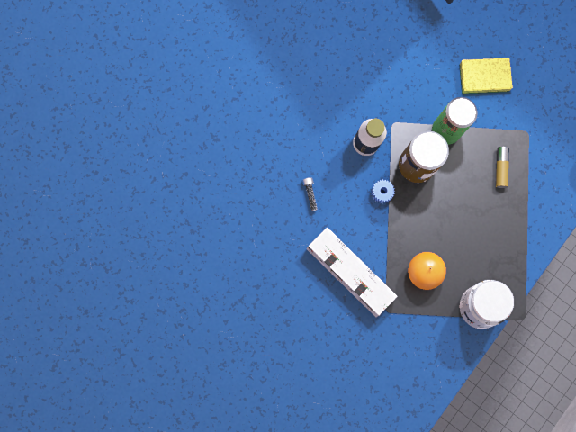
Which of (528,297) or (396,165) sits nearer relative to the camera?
(396,165)

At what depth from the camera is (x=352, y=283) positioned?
230.5 centimetres

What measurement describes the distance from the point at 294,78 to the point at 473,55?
12.76 inches

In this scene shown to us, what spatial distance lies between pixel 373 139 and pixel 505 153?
255 mm

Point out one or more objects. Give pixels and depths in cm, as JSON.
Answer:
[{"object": "can", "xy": [423, 157], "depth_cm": 226.2}, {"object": "gear", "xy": [379, 194], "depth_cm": 234.7}]

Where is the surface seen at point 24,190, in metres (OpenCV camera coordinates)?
(-0.448, -0.044, 2.323)

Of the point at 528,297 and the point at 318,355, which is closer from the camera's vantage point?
the point at 318,355

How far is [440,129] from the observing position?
2.33 m

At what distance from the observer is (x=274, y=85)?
2.39 m

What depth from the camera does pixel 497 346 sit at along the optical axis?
126.49 inches

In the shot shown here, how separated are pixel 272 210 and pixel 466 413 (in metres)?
1.05

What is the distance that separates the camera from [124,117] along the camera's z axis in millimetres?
2359

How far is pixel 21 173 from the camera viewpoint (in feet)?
7.64

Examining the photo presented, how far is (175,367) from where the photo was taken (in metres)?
2.29

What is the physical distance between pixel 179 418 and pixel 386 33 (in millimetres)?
765

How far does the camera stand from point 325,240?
2.31 metres

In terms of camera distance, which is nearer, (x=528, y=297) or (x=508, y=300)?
(x=508, y=300)

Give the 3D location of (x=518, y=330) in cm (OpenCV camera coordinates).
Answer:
(54.6, 27.1, 322.4)
